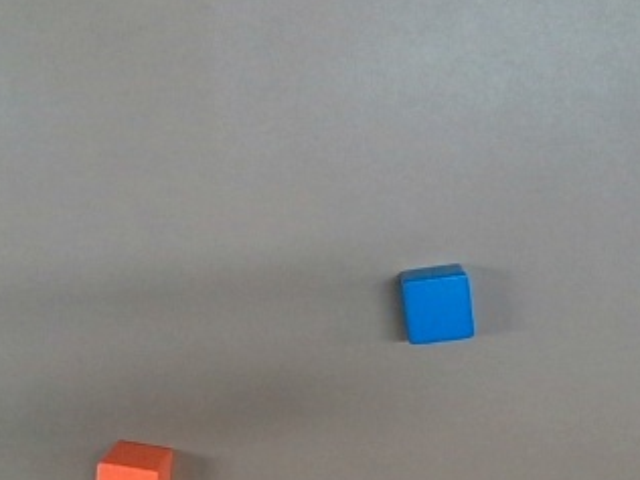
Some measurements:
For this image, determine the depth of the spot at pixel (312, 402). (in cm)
64.7
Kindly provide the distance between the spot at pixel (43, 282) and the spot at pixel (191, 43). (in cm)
22.8
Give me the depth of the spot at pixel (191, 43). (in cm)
62.0
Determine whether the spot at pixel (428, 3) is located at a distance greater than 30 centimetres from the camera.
Yes.
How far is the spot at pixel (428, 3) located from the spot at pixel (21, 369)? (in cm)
44.4
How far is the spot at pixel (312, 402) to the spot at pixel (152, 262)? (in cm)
17.4
